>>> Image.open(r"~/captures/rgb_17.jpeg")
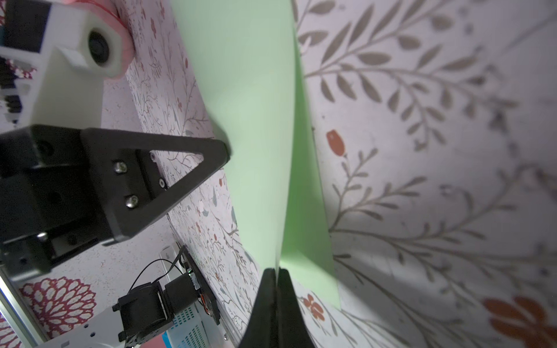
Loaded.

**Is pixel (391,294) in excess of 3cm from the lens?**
yes

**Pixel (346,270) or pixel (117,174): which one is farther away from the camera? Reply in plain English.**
Ranking pixel (346,270) and pixel (117,174) by depth, the farther comes out as pixel (117,174).

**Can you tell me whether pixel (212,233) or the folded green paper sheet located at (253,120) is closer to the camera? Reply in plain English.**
Of pixel (212,233) and the folded green paper sheet located at (253,120), nearest the camera position is the folded green paper sheet located at (253,120).

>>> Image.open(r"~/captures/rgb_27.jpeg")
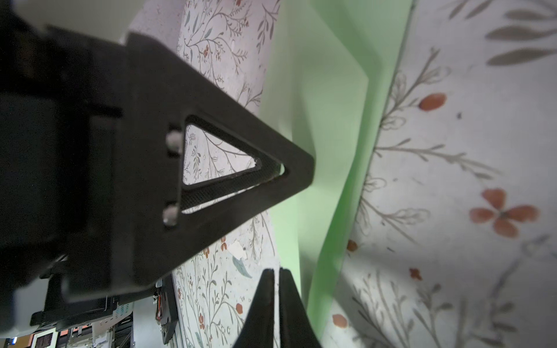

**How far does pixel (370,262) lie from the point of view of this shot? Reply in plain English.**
The camera sees pixel (370,262) at a depth of 8.4cm.

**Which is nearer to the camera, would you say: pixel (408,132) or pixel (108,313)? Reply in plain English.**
In the depth comparison of pixel (408,132) and pixel (108,313), the closer one is pixel (408,132).

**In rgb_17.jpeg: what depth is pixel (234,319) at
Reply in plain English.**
The camera is separated from pixel (234,319) by 29.6cm.

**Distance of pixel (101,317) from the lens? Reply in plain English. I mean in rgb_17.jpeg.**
Pixel (101,317) appears at a camera distance of 32.0cm.

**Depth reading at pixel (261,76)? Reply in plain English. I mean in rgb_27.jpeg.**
The estimated depth of pixel (261,76) from the camera is 15.7cm.

